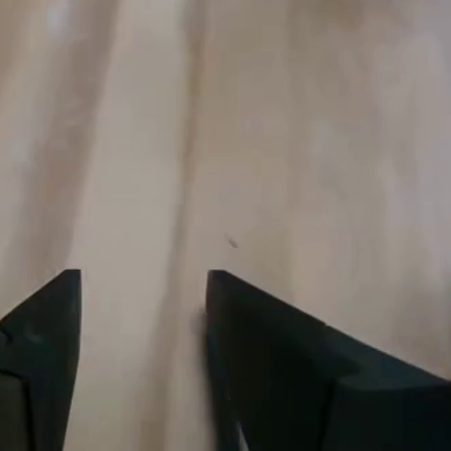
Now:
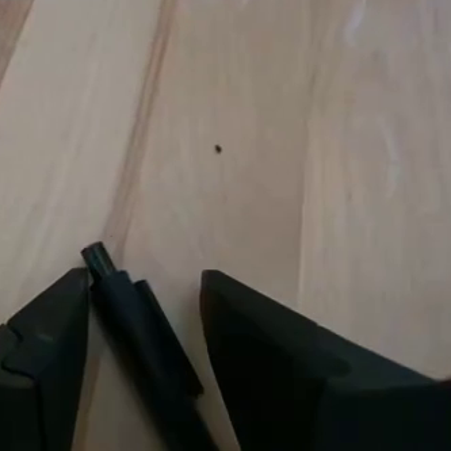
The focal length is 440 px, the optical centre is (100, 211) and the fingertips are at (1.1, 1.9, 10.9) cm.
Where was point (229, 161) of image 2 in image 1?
[240, 251]
